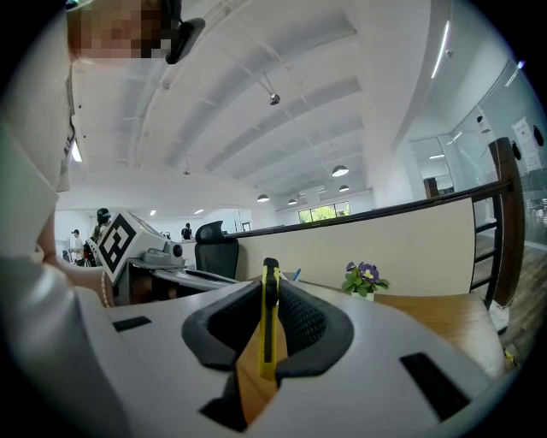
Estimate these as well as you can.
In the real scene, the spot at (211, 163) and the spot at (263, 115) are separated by 246 cm, point to point.
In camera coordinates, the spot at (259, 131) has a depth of 317 cm.
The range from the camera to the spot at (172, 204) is 421 cm.
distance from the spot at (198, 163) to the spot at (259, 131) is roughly 230 cm
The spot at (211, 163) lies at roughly 409 cm from the camera.
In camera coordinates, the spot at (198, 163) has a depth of 386 cm.
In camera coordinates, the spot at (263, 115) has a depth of 266 cm.
